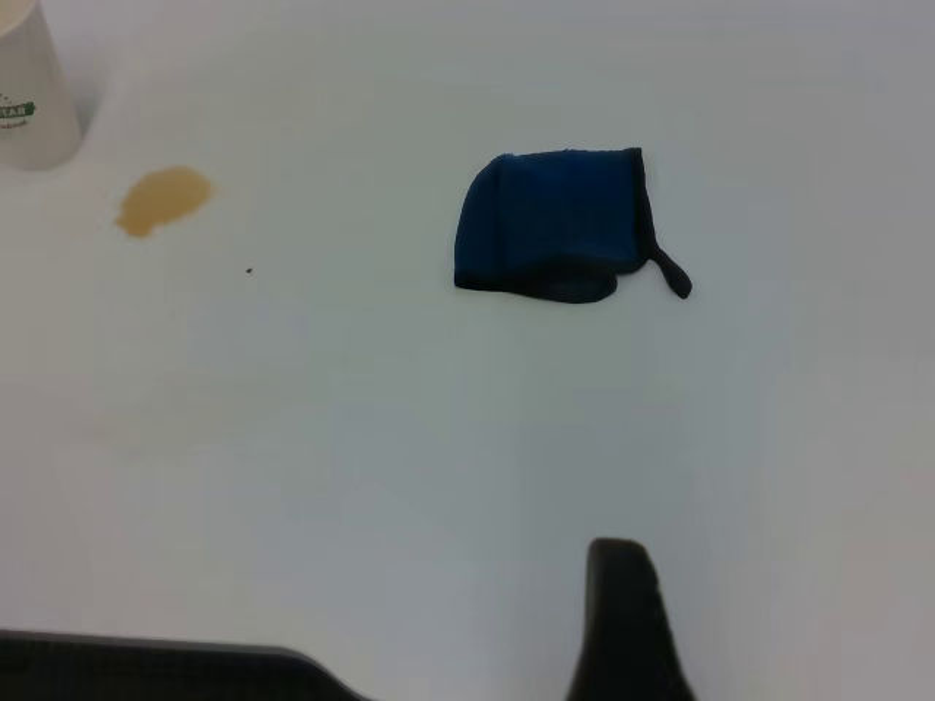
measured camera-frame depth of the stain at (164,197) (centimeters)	64
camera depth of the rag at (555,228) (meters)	0.60
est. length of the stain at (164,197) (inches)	3
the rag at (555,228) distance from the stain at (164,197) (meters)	0.28
